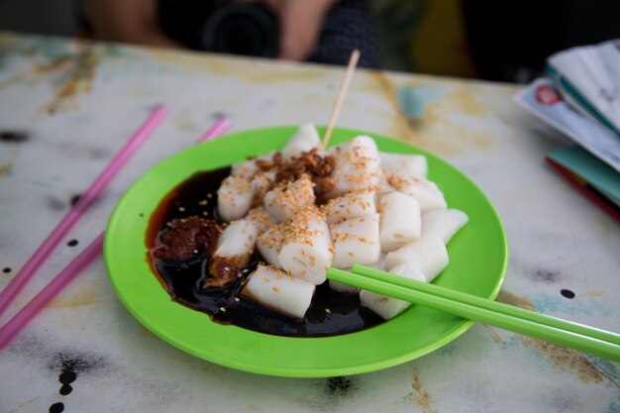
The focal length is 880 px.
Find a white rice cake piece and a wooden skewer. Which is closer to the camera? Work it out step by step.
White rice cake piece: pixel (307, 246), depth ≈ 45.7 cm
Wooden skewer: pixel (341, 96), depth ≈ 58.6 cm
Compare the depths: 45.7 < 58.6
Closer: white rice cake piece
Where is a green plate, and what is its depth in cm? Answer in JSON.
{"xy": [298, 353], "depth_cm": 42.7}
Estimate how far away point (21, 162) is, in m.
0.61
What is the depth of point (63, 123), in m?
0.67
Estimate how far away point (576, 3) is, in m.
0.84
